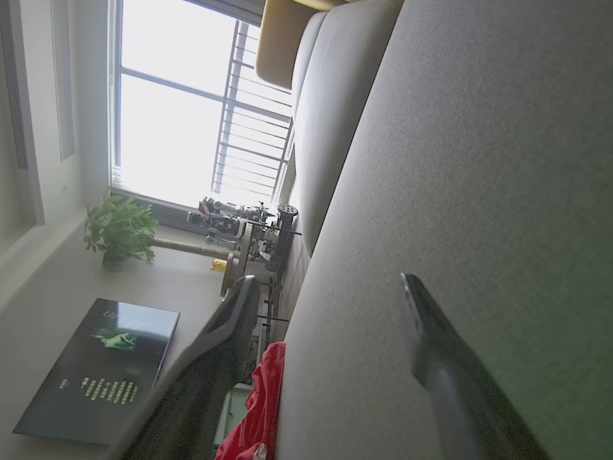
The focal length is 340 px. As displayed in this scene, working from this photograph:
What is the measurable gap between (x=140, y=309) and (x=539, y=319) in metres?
3.57

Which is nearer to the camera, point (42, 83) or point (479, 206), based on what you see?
point (479, 206)

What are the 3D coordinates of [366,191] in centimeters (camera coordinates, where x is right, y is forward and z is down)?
(5.8, 33.5, -3.7)

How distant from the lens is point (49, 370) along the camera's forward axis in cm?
261.5

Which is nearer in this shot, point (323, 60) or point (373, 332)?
point (373, 332)

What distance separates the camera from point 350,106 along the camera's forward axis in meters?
0.68

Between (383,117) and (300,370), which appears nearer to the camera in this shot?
(383,117)

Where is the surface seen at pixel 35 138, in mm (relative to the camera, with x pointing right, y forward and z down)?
(-2452, 3217, -829)

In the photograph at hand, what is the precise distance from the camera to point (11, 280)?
10.317ft

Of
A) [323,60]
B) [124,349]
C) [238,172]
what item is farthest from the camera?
[238,172]

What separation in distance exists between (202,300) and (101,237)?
1248mm

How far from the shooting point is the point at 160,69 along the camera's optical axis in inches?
153.55

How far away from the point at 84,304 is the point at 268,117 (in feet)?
9.00

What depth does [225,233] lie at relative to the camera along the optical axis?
10.887 feet

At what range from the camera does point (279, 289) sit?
338.1 centimetres

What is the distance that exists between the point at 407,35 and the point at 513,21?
0.553 feet

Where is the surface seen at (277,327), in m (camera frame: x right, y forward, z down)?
(-0.263, 3.068, 0.884)

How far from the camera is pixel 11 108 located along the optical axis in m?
3.06

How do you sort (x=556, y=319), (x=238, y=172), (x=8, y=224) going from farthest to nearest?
(x=238, y=172) → (x=8, y=224) → (x=556, y=319)

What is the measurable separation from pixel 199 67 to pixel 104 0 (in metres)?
0.98

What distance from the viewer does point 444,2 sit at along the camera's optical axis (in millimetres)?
269

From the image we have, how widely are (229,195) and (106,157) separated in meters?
1.45

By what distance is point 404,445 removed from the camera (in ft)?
0.68
